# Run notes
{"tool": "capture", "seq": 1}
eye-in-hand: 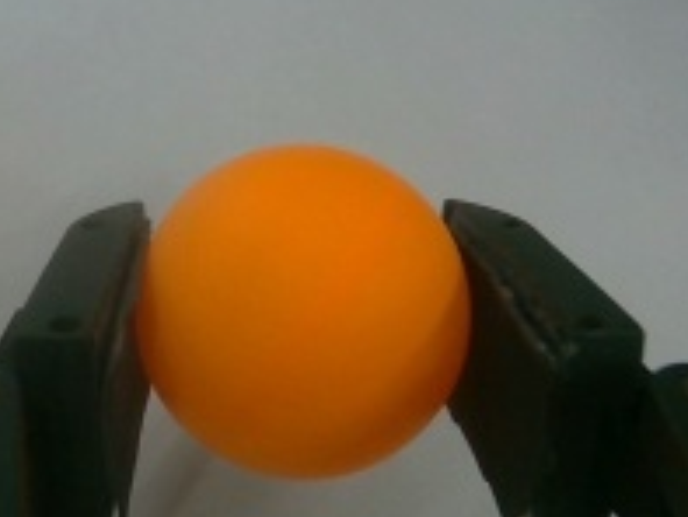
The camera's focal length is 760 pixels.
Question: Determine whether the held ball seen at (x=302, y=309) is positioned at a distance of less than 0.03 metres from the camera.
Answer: Nope.

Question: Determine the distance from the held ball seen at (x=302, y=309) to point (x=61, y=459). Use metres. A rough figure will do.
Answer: 0.03 metres.

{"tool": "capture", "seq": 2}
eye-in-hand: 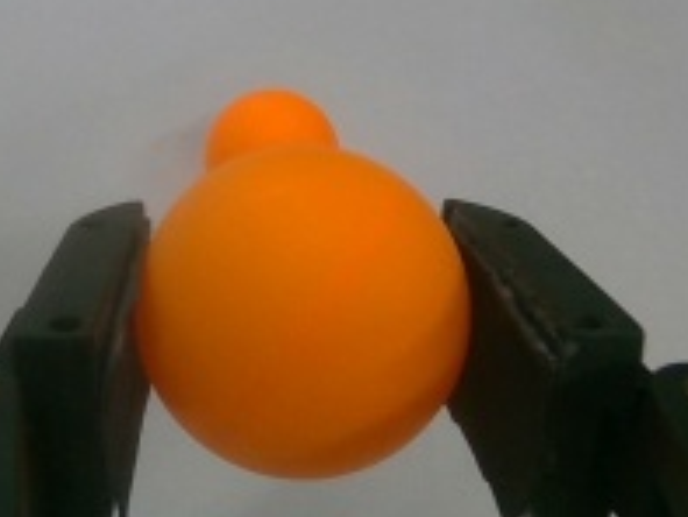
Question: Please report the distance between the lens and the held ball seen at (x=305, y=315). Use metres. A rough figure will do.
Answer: 0.07 metres.

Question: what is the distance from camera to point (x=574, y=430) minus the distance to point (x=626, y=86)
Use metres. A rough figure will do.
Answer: -0.27 metres.

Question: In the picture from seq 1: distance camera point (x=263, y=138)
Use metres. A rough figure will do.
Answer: 0.18 metres.

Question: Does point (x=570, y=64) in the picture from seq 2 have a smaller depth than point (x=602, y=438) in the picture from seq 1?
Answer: Nope.

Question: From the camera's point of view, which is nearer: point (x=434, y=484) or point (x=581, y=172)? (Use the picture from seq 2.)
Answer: Point (x=434, y=484).

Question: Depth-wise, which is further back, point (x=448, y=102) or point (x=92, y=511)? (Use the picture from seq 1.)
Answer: Point (x=448, y=102).

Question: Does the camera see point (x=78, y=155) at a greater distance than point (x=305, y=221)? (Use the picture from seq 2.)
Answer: Yep.

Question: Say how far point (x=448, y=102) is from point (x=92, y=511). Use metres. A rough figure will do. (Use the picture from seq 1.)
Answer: 0.16 metres.

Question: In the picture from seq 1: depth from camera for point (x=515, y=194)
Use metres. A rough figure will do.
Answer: 0.19 metres.

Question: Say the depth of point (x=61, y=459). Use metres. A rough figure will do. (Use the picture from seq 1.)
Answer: 0.07 metres.

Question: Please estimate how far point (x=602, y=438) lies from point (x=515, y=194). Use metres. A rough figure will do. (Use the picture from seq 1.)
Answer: 0.13 metres.

